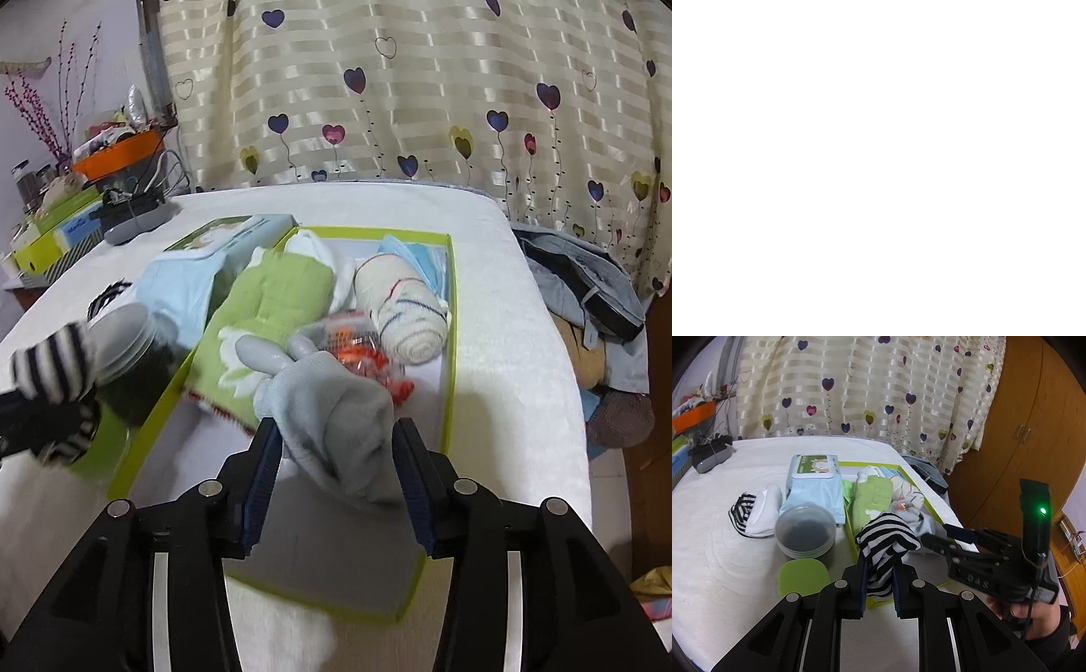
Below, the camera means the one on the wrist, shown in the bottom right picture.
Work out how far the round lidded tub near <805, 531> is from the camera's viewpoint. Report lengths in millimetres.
About 156 mm.
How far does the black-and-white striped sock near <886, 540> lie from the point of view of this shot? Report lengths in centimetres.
About 9.9 cm.
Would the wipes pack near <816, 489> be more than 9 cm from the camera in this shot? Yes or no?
Yes.
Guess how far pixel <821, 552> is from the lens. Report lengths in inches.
About 5.7 in.
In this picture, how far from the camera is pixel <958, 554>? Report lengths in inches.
About 5.5 in.
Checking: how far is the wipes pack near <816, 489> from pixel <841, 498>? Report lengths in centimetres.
About 3.8 cm.
